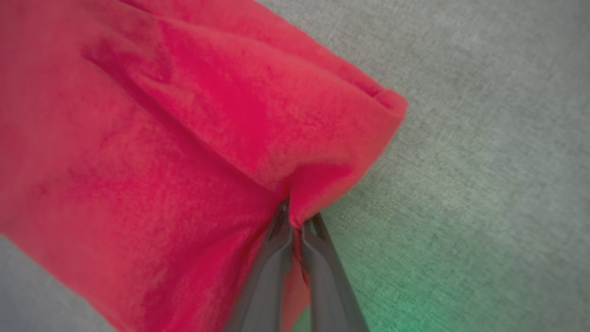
- What is the depth value of the garment seen at 184,139, in millimeters? No need to be exact.
- The garment seen at 184,139 sits about 105 millimetres away.
- Is the point at 339,127 in excess of 140 millimetres from the lens? (Y/N)
- N.
- Estimate the camera's range to the point at 100,48. Answer in millimeters. No need to be exact.
- Depth: 113 millimetres.
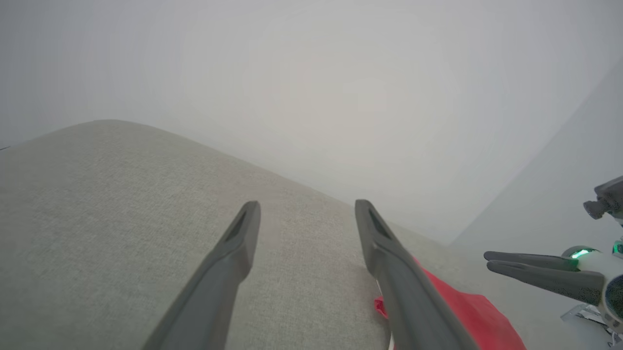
- What is the depth value of the point at 114,158, in millimeters? No need to be exact.
- The point at 114,158 sits about 288 millimetres away.
- Is the point at 65,273 in excess of 100 millimetres from the lens? (Y/N)
- Y.
- Estimate the camera's range to the point at 269,194. Answer in millimeters. No need to be exact.
- Depth: 332 millimetres.
